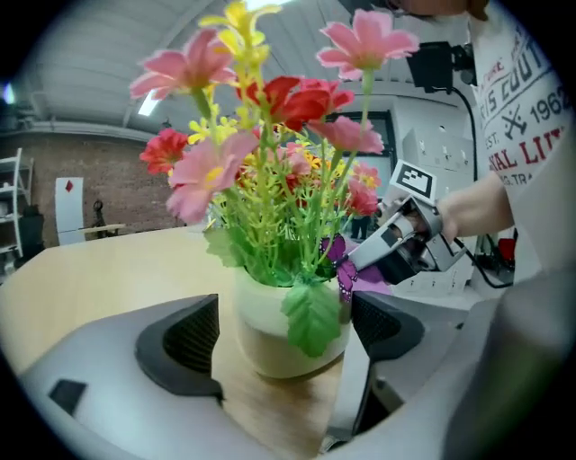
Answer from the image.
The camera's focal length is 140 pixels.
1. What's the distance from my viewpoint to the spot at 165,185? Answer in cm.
272.0 cm.
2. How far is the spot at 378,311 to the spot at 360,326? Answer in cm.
2.4 cm.
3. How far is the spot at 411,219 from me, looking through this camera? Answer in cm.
13.4 cm.
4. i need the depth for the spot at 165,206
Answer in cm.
278.4 cm.
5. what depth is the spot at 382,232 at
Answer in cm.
14.1 cm.
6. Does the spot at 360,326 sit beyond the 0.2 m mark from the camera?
No.
